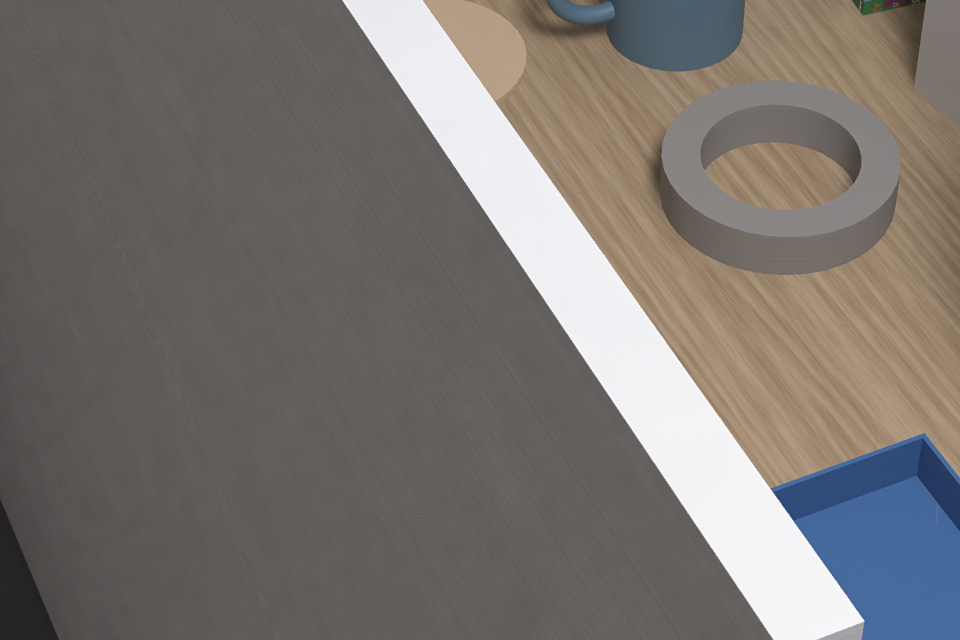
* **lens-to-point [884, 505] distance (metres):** 1.06
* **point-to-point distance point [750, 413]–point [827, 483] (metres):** 0.07
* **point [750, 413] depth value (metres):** 1.10
